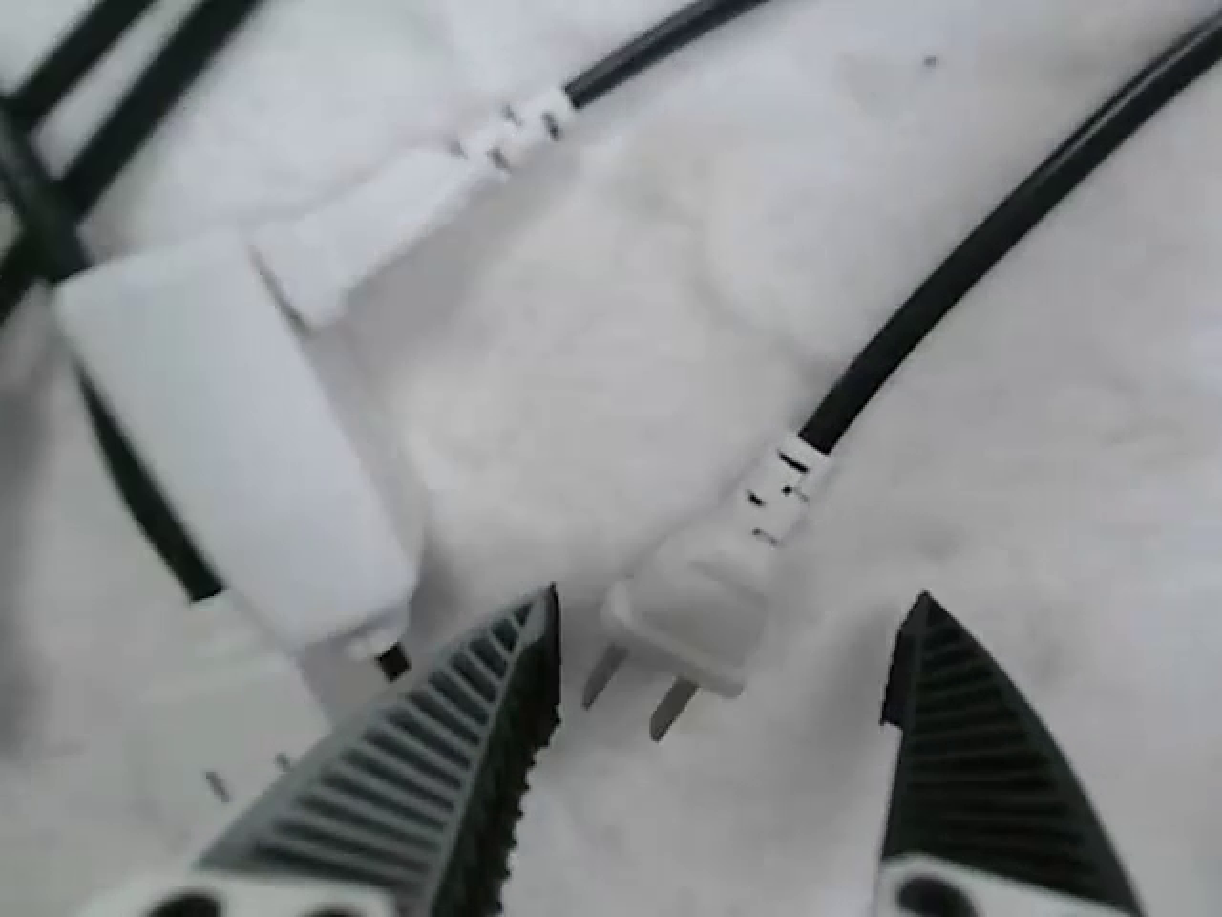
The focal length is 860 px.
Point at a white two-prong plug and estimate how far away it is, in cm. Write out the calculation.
Location: (690, 610)
Opposite edges: (648, 557), (767, 603)
Span in the image = √((767 - 648)² + (603 - 557)²) = 128 px
Actual span ≈ 1.9 cm
Depth = focal length × actual span / span in the image = 860 × 1.9 / 128 = 12.8 cm
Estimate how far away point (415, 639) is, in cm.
14.0
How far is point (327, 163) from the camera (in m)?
0.111
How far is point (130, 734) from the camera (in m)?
0.148
